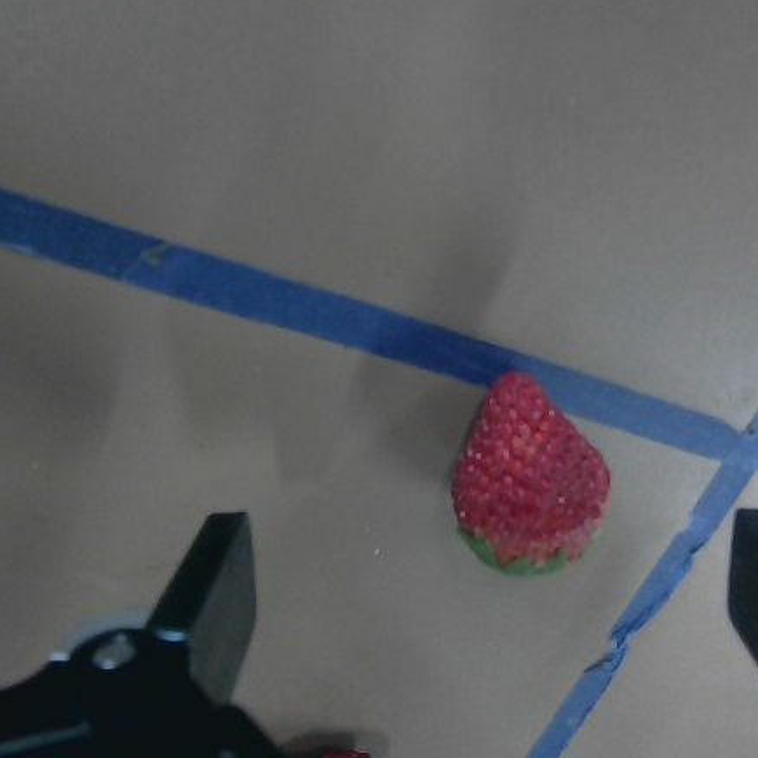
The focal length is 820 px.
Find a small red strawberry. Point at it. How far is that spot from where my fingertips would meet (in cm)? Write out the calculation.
Where the fingertips would meet: pixel (488, 535), depth ≈ 15.9 cm
Small red strawberry: pixel (530, 492), depth ≈ 15.3 cm
Forward = object depth - fingertip depth = 15.3 - 15.9 = -0.6 cm
Right of the fingertips ≈ 0.7 cm
Down from the fingertips ≈ -1.0 cm
Straight-line distance = √(forward² + right² + down²) = √((-0.6)² + 0.7² + (-1.0)²) = 1.4 cm
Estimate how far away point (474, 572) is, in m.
0.19
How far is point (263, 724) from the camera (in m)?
0.20
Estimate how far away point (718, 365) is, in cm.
17.8
